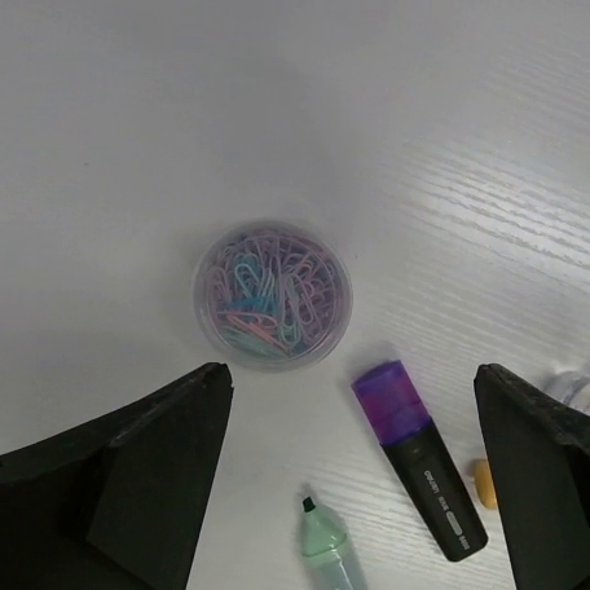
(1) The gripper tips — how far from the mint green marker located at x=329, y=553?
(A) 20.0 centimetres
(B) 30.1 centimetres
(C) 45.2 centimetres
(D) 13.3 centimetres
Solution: D
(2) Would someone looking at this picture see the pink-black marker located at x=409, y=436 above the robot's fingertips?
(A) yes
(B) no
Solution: B
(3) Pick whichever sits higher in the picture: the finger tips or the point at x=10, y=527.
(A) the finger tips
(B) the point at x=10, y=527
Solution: A
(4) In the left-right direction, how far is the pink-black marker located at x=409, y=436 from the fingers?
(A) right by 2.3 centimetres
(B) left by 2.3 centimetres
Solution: A
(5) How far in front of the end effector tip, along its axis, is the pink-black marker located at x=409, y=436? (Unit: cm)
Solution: 2.2 centimetres
